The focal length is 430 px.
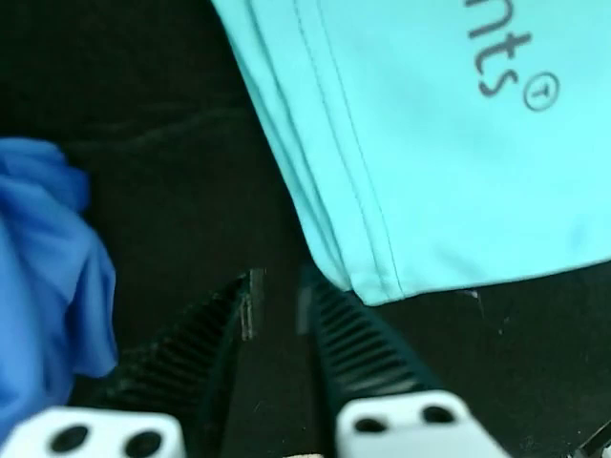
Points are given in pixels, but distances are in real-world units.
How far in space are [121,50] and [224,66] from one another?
37 mm

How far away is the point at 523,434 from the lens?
8.34 inches

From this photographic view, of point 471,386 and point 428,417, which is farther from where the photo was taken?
point 471,386

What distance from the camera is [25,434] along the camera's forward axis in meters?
0.07

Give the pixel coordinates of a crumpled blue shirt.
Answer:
(43, 277)

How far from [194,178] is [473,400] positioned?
16.3 cm

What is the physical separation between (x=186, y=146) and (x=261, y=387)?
11.5cm

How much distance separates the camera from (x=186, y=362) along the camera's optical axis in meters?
0.09

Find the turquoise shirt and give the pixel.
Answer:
[430, 143]

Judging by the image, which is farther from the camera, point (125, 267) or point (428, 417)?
point (125, 267)

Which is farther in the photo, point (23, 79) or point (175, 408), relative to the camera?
point (23, 79)

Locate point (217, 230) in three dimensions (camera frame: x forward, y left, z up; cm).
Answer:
(17.6, 3.6, -0.3)

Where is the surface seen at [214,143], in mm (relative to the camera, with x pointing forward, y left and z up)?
(164, 35, 31)

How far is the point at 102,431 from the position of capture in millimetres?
69

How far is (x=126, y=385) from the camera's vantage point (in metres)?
0.08

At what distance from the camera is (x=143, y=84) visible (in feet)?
0.52

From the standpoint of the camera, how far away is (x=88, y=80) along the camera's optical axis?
158 mm

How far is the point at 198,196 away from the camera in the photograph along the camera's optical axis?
171mm

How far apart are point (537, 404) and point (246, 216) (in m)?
0.16
